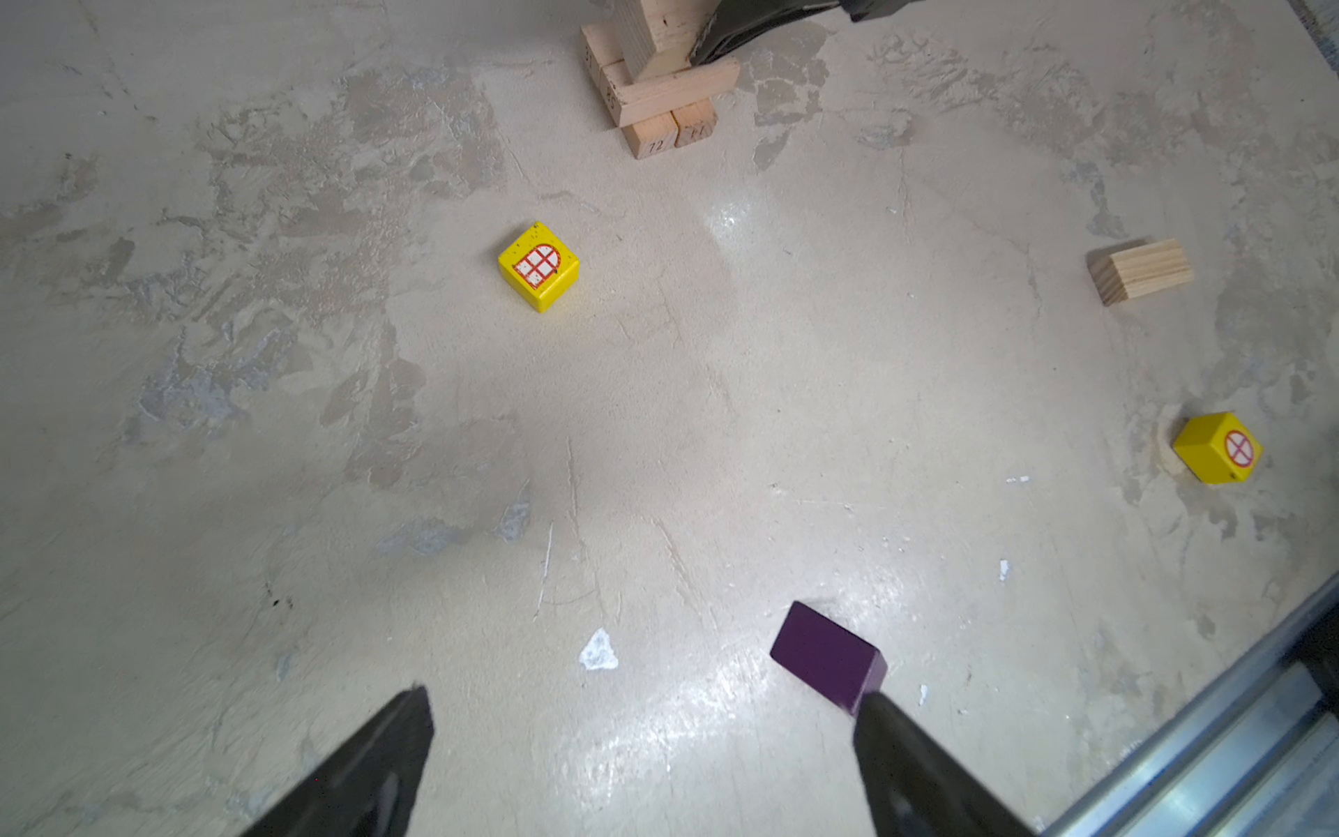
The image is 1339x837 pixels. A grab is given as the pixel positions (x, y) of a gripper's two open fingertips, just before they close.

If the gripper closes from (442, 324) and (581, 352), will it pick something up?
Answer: No

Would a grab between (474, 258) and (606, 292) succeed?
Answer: Yes

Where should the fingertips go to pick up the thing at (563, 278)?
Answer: [[505, 239], [576, 312]]

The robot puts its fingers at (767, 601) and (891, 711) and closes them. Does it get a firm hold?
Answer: No

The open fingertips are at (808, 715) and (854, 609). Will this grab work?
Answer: Yes

